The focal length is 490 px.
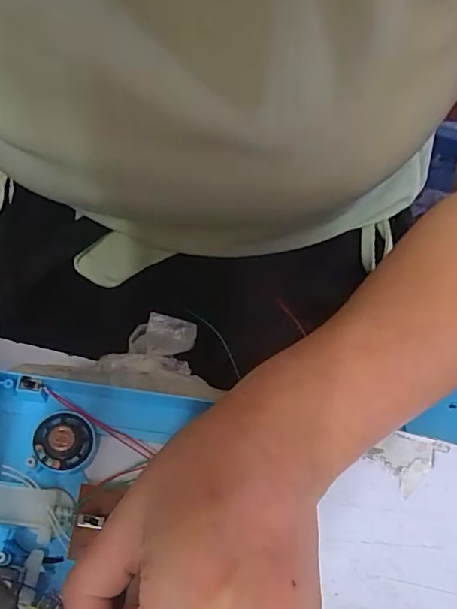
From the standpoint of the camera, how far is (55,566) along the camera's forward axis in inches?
7.51

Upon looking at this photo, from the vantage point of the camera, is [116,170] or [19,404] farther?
[116,170]

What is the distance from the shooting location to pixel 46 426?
0.722ft

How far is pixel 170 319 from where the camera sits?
25.7cm

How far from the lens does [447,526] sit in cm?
26.2

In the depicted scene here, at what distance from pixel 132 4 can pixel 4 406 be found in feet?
0.559

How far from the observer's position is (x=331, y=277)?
1.277 ft

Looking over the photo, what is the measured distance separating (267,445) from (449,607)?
163 mm

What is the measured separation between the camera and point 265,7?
0.207m

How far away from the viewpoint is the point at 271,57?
21.4 cm

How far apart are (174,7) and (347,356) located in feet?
0.462

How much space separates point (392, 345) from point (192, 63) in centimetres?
13.5

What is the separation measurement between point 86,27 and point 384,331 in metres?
0.162

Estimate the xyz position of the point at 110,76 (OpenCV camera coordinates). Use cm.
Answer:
(-5.0, -8.4, 22.1)

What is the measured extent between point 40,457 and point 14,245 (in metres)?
0.248

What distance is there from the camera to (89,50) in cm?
21.5

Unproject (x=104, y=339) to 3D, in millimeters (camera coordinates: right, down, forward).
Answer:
(-96, 31, 366)

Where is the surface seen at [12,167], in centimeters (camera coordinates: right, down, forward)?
(-11.8, -6.7, 27.6)

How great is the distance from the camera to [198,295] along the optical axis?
0.360 m
